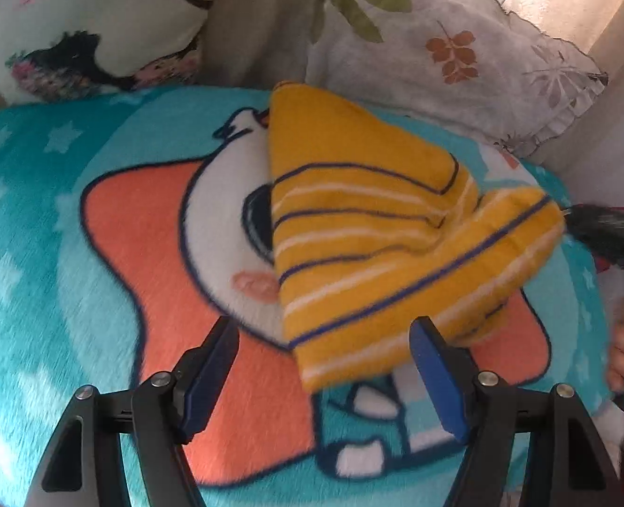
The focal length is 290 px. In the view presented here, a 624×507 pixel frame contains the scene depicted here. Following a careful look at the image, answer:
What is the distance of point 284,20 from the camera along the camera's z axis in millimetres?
256

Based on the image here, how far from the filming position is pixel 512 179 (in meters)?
0.36

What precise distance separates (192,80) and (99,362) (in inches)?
13.07

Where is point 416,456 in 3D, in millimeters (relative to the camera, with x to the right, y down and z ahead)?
(81, 164, 178)

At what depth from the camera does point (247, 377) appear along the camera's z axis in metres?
0.18

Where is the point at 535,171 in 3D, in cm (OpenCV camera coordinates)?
(43.1, -15.5, 41.7)

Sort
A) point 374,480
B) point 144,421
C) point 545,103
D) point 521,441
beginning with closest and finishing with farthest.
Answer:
1. point 144,421
2. point 374,480
3. point 521,441
4. point 545,103

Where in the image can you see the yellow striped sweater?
(388,248)

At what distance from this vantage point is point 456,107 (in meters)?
0.32

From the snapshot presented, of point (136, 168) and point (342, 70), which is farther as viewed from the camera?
point (342, 70)

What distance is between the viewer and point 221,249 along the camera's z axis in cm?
21.3

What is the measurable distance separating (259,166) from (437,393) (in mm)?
231

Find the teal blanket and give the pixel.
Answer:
(46,257)

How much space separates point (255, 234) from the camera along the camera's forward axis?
225 mm

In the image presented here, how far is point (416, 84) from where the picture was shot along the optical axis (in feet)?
0.95

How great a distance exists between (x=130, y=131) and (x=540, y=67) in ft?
1.66

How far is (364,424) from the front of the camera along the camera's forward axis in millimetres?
184

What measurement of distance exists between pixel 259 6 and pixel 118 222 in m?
0.27

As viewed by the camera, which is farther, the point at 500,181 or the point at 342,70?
the point at 500,181
